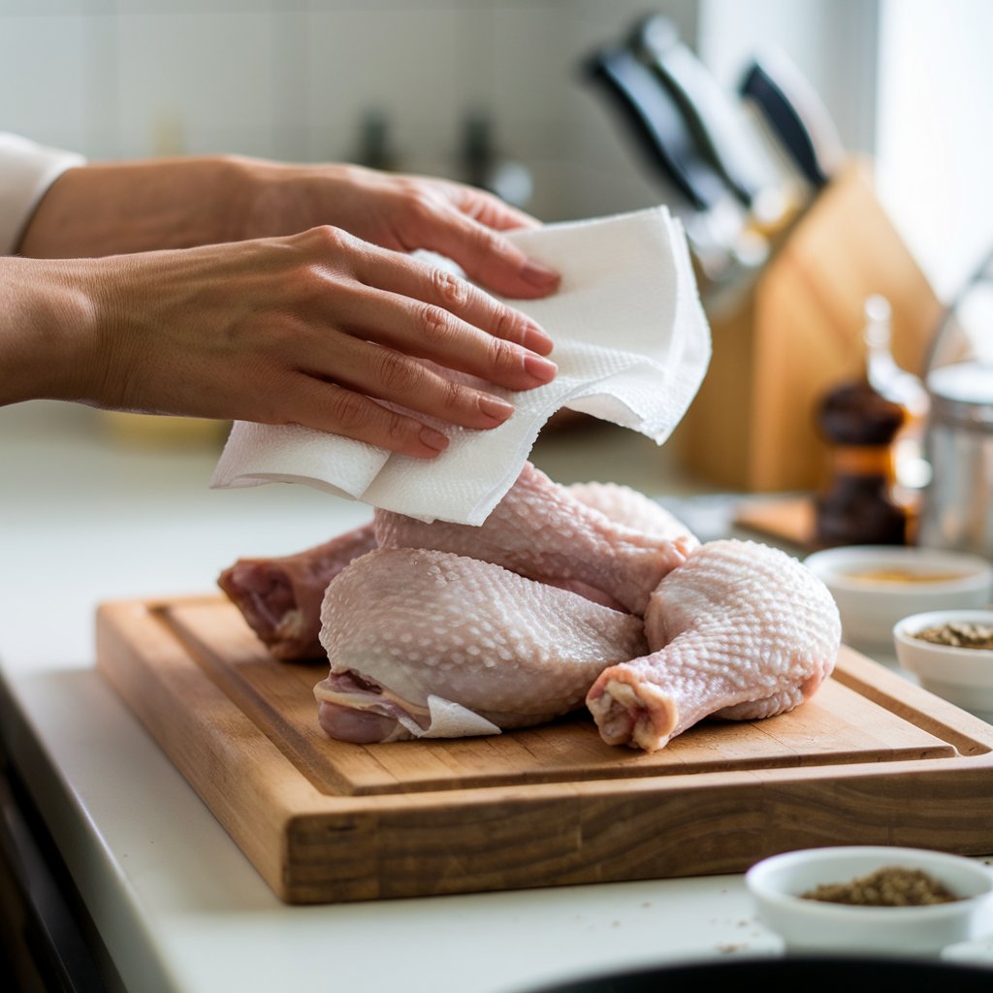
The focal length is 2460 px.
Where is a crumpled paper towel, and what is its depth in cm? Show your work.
Pixel: (595, 362)
Edge pixels: (210, 485), (695, 286)
Apparent size = √((695 − 210)² + (485 − 286)²) = 524 px
True size ≈ 20.7 cm
Distance from the camera = focal length × true size ÷ apparent size = 2460 × 20.7 ÷ 524 = 97.2 cm
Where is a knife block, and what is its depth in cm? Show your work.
Pixel: (800, 341)
Edge pixels: (714, 482), (880, 208)
Apparent size = √((880 − 714)² + (482 − 208)²) = 320 px
True size ≈ 20.5 cm
Distance from the camera = focal length × true size ÷ apparent size = 2460 × 20.5 ÷ 320 = 157.6 cm
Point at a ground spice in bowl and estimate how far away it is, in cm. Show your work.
Pixel: (885, 890)
Edge pixels: (802, 894), (959, 898)
Apparent size = √((959 − 802)² + (898 − 894)²) = 157 px
True size ≈ 5.1 cm
Distance from the camera = focal length × true size ÷ apparent size = 2460 × 5.1 ÷ 157 = 79.9 cm
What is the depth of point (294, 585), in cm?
103.7
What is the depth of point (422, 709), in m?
0.913
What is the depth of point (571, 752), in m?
0.905
